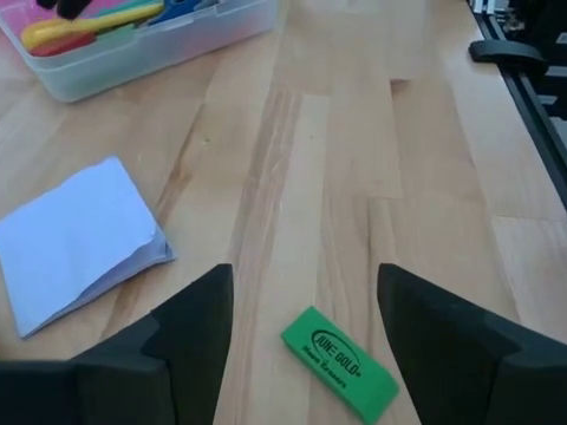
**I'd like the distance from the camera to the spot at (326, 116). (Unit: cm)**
27.4 centimeters.

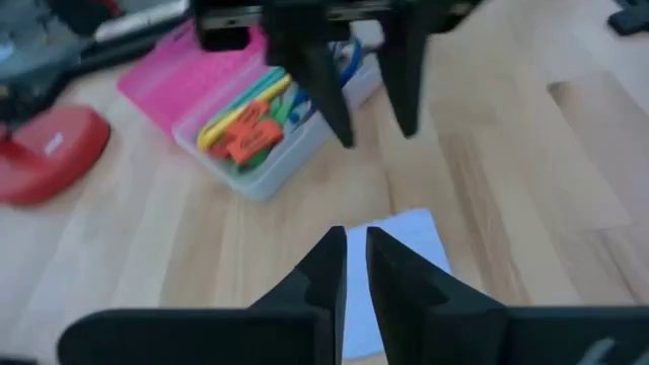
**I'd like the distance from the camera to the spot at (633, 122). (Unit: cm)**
22.9 centimeters.

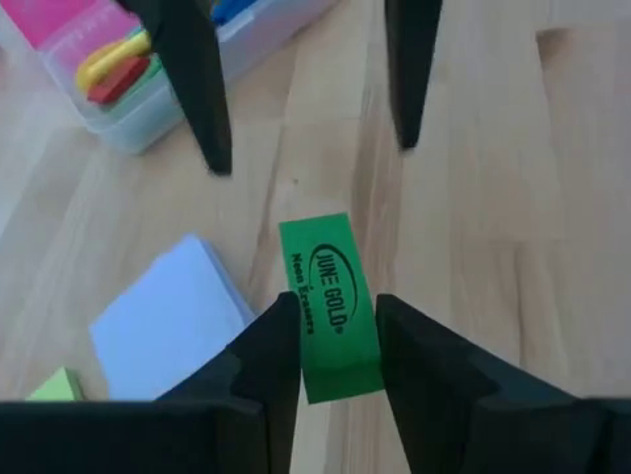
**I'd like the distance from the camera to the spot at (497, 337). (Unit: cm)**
16.6 centimeters.

